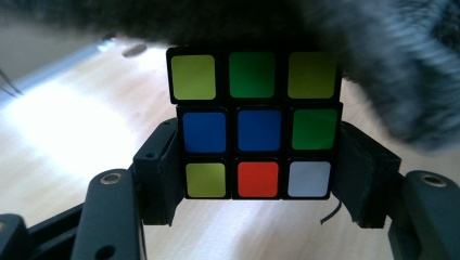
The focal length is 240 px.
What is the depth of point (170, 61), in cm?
8.0
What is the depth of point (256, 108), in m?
0.082
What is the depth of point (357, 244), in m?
0.153
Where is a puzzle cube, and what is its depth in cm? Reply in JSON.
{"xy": [257, 127], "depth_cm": 8.4}
